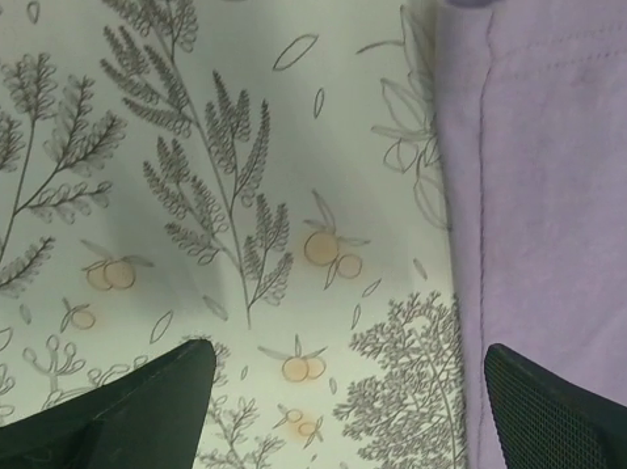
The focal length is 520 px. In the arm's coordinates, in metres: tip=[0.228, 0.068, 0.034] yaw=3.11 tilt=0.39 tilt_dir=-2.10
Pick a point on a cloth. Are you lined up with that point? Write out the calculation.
Cloth: at (609, 121)
Spot straight below the gripper: (331, 311)
Offset right in the picture ≈ 0.082 m
Offset up in the picture ≈ 0.060 m
Picture right, in the arm's axes = (cos(yaw), sin(yaw)) = (cos(3.11), sin(3.11)) = (-1.000, 0.032)
Picture up, in the arm's axes = (-sin(yaw), cos(yaw)) = (-0.032, -1.000)
Move = offset right × picture right + offset up × picture up = 0.082 × (-1.000, 0.032) + 0.060 × (-0.032, -1.000) = (-0.084, -0.057) m
New position = tip + move = (0.228, 0.068) + (-0.084, -0.057) = (0.144, 0.011) m
Distance to move = √((-0.084)² + (-0.057)²) = 0.102 m
Lined up (within 0.02 m)? 0.102 ≥ 0.02, so no
